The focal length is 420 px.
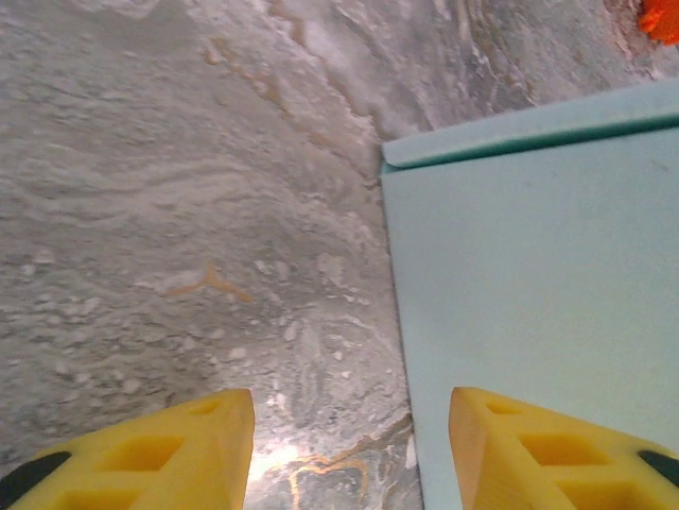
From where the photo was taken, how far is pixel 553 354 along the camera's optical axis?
0.100m

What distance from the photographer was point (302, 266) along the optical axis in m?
0.115

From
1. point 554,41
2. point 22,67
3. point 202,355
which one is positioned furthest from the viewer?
point 554,41

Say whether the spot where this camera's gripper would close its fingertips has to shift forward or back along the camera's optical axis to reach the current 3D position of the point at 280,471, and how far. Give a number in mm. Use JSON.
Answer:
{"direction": "forward", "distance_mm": 21}

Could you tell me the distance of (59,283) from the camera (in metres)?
0.082

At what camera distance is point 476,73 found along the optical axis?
0.155m

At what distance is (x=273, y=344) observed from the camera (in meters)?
0.111

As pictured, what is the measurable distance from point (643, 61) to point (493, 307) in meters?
0.235

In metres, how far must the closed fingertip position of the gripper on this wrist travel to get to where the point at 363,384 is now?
0.038

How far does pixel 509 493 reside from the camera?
61 mm

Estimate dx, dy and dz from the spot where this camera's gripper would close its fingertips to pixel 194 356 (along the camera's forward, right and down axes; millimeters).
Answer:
(6, -37, -11)

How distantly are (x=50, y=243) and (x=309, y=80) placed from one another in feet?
0.241

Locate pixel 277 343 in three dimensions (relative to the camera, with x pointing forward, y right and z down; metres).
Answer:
(0.111, -0.018, 0.023)

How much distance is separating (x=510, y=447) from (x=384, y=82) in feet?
0.349

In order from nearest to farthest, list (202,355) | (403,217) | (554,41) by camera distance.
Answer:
(202,355), (403,217), (554,41)

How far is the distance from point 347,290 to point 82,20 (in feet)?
0.291

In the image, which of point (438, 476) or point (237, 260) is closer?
point (237, 260)

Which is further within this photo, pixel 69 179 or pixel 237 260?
pixel 237 260

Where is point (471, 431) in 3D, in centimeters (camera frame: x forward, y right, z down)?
(7.8, 2.4, 3.3)

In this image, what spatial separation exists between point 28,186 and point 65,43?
0.095 feet

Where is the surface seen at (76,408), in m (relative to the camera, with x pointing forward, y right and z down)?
(0.084, -0.055, 0.031)

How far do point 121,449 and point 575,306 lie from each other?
3.75 inches

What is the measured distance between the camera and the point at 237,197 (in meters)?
0.103

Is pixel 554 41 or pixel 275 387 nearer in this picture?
pixel 275 387

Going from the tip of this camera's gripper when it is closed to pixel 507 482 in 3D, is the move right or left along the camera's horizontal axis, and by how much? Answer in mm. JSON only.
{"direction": "right", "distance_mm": 23}

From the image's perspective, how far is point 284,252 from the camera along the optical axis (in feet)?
0.365

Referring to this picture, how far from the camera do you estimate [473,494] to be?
78 millimetres
